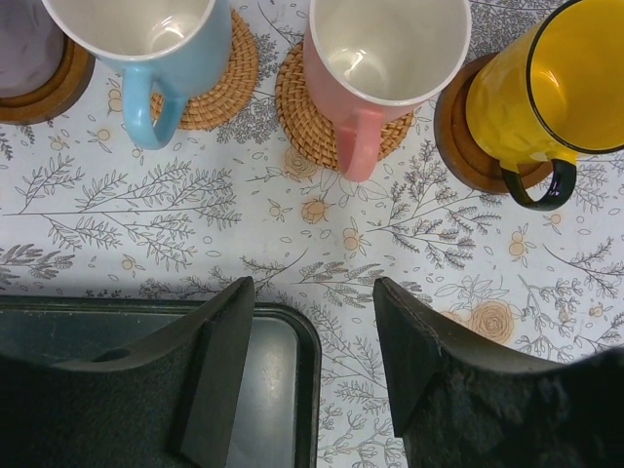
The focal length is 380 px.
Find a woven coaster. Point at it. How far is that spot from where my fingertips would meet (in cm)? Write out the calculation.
Where the fingertips would meet: pixel (313, 286), depth ≈ 14.9 cm
Woven coaster: pixel (211, 109), depth ≈ 27.7 cm
Ahead = object depth − fingertip depth = 27.7 − 14.9 = 12.8 cm
Right of the fingertips ≈ -7.5 cm
Down from the fingertips ≈ -11.2 cm
Straight-line distance = √(ahead² + right² + down²) = √(12.8² + (-7.5)² + (-11.2)²) = 18.6 cm
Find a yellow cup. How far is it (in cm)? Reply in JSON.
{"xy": [547, 101], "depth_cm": 28.8}
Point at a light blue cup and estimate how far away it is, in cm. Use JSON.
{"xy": [178, 48], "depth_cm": 17.6}
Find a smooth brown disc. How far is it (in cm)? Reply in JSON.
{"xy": [471, 165], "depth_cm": 29.4}
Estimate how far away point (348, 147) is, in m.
0.219
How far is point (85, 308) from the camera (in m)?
0.278
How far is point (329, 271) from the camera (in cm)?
29.8
